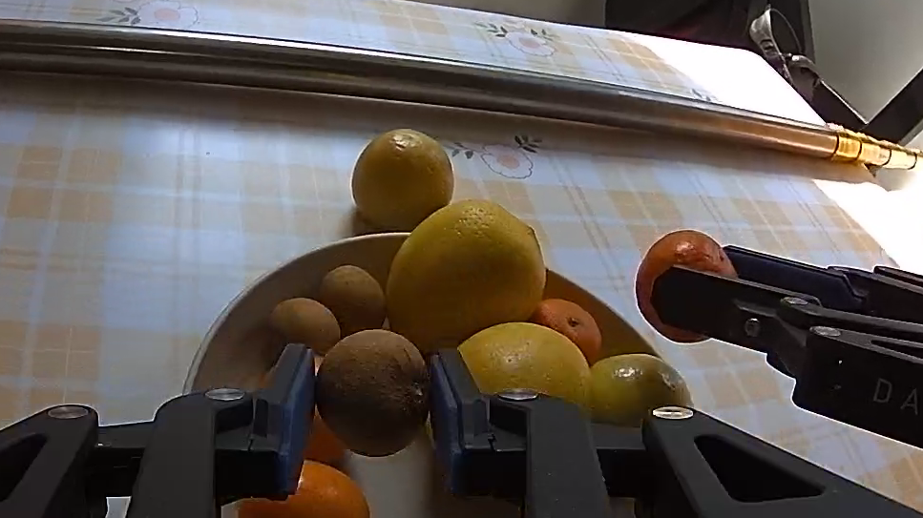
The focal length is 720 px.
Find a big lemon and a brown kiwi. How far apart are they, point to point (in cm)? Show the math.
Big lemon: pixel (466, 274), depth ≈ 25.0 cm
Brown kiwi: pixel (371, 392), depth ≈ 14.1 cm
Offset across the image ≈ 3.6 cm
Depth offset = 25.0 − 14.1 = 10.9 cm
Total distance = √(offset across the image² + depth offset²) = √(3.6² + 10.9²) = 11.5 cm
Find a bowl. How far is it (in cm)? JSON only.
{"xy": [238, 321], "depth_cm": 24.2}
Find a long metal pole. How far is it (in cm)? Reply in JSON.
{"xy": [190, 59], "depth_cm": 36.6}
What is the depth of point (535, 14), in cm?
168.3
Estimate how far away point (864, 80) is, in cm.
112.9
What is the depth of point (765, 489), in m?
0.075
